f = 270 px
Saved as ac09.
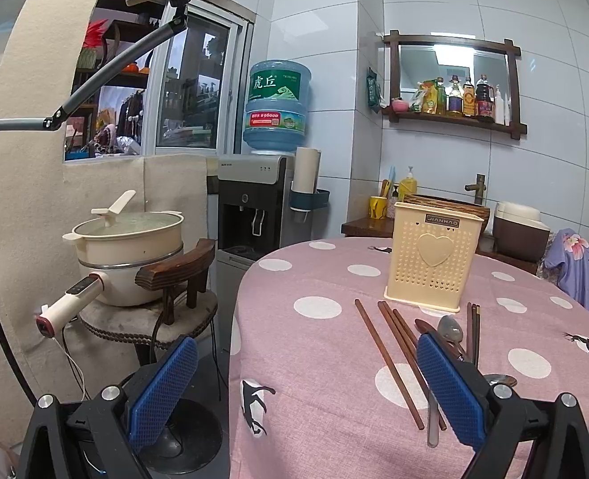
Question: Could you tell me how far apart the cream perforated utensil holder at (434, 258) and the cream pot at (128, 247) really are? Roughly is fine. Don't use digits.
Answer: fifty-five centimetres

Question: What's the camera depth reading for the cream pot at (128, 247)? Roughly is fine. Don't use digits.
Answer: forty-seven centimetres

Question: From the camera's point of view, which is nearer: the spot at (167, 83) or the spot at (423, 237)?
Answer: the spot at (423, 237)

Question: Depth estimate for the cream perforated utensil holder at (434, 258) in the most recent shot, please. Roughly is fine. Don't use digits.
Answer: thirty-eight centimetres

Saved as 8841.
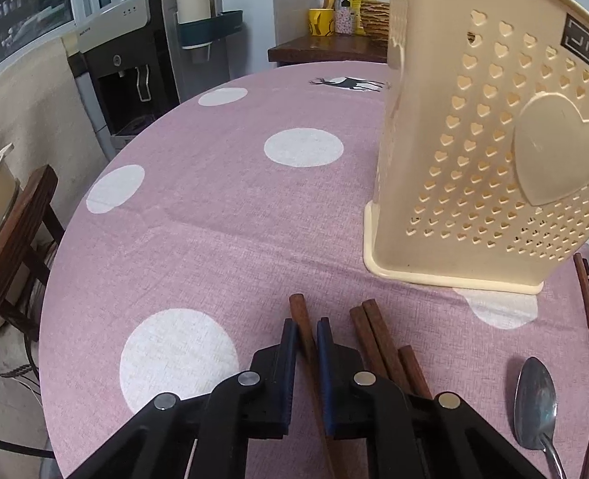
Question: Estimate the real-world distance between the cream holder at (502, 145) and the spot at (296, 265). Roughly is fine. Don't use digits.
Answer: twelve centimetres

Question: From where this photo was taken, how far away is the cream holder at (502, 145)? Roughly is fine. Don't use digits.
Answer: seven centimetres

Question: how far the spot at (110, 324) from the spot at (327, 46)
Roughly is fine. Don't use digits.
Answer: seventy-four centimetres

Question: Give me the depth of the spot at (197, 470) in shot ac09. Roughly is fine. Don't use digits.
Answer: sixty-one centimetres

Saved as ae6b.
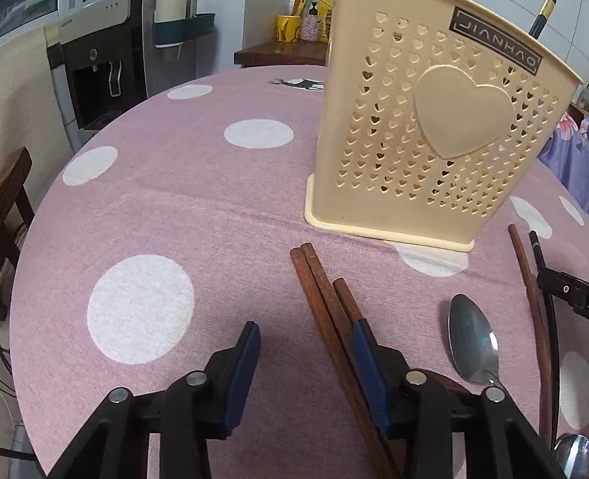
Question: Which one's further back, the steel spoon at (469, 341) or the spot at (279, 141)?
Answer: the spot at (279, 141)

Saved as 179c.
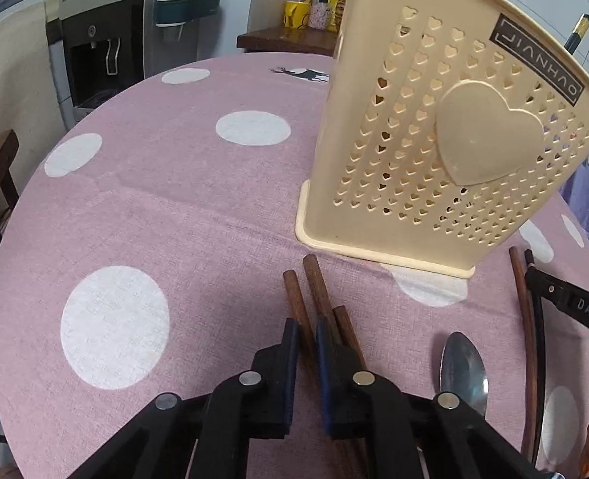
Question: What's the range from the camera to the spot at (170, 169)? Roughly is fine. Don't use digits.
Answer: nineteen centimetres

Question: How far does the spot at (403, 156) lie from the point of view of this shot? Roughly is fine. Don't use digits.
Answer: eleven centimetres

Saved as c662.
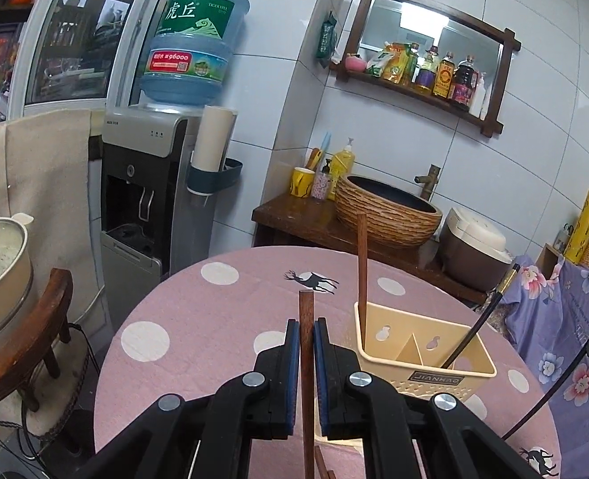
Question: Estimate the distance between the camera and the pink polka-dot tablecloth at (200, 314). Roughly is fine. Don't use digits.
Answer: thirty-eight centimetres

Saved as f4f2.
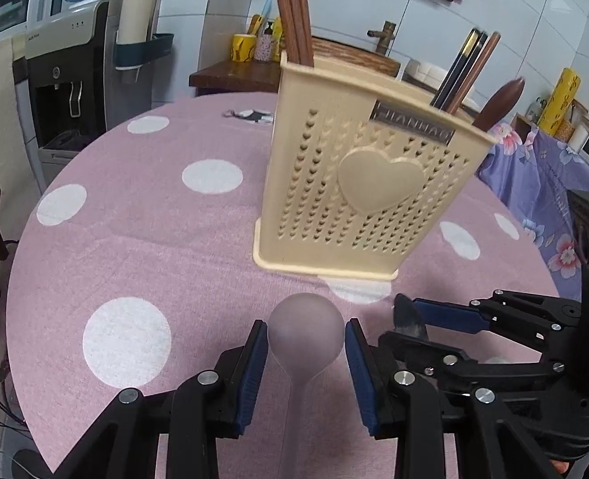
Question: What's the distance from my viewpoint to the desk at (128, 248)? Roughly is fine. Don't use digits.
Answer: twenty centimetres

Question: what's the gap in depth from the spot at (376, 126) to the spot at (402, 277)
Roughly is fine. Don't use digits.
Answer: eleven centimetres

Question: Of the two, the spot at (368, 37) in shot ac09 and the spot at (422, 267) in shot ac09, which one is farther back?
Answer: the spot at (368, 37) in shot ac09

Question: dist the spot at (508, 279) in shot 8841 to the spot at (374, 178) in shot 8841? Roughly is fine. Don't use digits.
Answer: twelve centimetres

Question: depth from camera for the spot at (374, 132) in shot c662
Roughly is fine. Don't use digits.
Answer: one hundred seven centimetres

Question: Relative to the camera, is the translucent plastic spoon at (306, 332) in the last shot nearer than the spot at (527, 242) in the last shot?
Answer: yes

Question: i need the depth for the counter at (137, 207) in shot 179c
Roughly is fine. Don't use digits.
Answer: sixteen centimetres

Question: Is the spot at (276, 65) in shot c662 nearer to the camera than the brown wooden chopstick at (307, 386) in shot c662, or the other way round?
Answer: the brown wooden chopstick at (307, 386) in shot c662

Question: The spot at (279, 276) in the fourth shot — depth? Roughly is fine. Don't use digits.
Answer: fifteen centimetres

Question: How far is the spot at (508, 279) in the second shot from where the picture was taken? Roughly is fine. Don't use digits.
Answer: thirteen centimetres

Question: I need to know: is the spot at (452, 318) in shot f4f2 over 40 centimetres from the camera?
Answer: no

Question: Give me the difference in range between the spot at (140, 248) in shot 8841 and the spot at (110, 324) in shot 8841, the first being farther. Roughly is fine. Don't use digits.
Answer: four centimetres

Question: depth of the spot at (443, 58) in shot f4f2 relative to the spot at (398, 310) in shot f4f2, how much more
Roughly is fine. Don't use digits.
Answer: sixty-eight centimetres

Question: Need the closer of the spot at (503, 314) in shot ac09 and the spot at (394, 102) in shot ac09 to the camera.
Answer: the spot at (503, 314) in shot ac09

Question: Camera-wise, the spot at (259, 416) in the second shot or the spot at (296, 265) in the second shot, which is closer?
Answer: the spot at (259, 416) in the second shot

